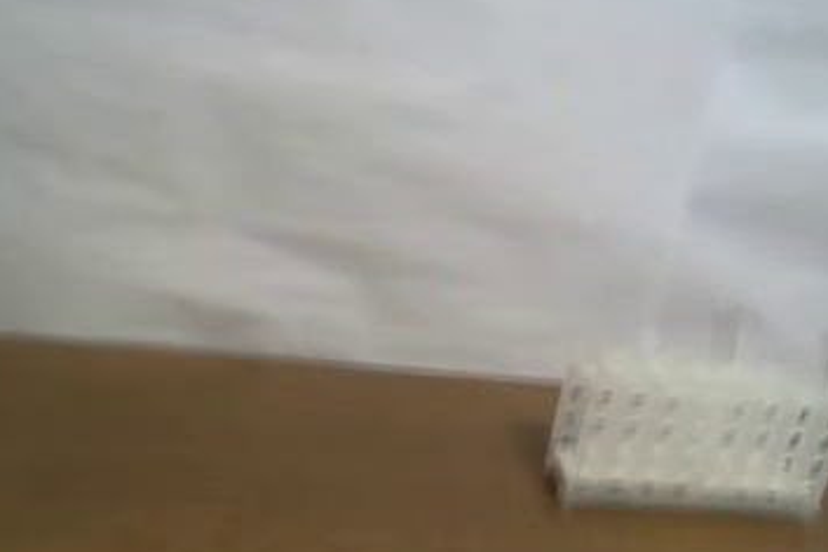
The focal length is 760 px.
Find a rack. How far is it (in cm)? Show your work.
Location: (702, 438)
Edges: (698, 506), (706, 363)
Apparent size = √((706 − 698)² + (506 − 363)²) = 143 px
Real size ≈ 9.5 cm
Depth = focal length × real size / apparent size = 760 × 9.5 / 143 = 50.5 cm
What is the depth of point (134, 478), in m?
0.472
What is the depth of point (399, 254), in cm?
62.9
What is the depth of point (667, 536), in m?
0.477
